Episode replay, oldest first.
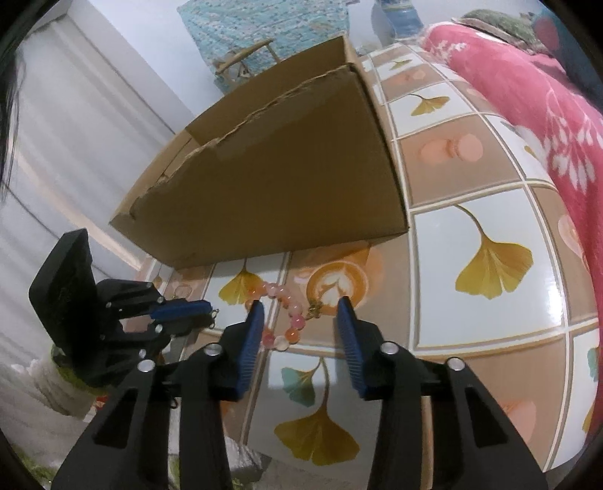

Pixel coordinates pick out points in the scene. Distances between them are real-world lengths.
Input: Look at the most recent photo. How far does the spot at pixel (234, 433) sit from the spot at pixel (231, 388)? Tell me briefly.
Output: 4.0 in or so.
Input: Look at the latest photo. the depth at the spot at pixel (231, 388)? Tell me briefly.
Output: 2.5 in or so.
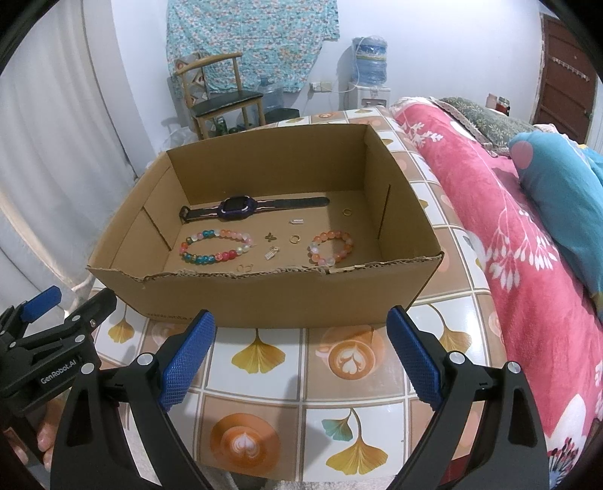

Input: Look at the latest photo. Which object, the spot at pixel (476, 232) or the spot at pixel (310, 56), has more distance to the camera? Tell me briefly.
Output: That would be the spot at pixel (310, 56).
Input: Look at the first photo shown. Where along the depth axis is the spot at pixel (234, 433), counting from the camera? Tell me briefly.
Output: About 4.7 in.
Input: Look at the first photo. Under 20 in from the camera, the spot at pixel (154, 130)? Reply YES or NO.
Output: NO
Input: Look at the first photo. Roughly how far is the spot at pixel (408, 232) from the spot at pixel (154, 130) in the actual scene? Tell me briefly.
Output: Roughly 71.1 in.
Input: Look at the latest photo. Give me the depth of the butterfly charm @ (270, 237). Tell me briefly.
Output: Somewhere near 11.6 in.
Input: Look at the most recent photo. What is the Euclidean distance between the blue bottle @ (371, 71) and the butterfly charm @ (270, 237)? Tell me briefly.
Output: About 61.5 in apart.
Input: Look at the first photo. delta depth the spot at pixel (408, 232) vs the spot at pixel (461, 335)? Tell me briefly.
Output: 2.0 in more distance.
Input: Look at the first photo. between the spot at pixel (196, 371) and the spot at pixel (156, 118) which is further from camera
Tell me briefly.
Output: The farther one is the spot at pixel (156, 118).
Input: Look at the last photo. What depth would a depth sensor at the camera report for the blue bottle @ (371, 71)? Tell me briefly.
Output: Depth: 45.9 in.
